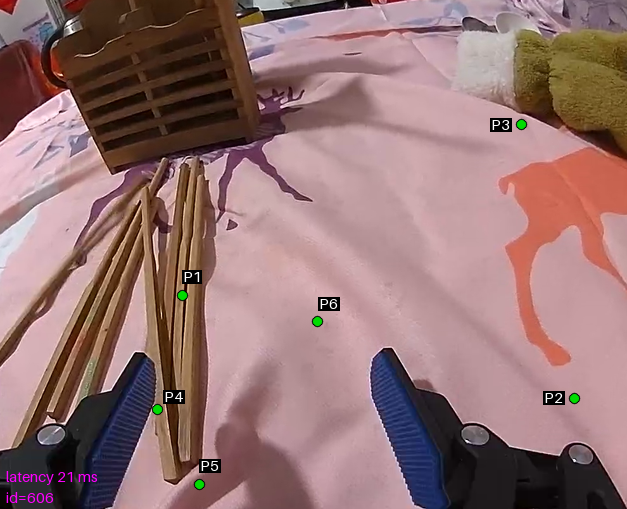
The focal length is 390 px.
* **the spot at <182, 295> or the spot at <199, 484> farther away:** spot at <182, 295>
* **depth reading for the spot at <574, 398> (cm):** 11.6
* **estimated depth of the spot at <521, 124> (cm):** 22.8
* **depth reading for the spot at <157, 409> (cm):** 14.1
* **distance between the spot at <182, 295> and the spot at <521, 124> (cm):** 23.9
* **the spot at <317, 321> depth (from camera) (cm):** 16.4
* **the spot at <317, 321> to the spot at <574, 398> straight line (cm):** 11.2
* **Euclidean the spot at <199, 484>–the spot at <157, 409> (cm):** 3.8
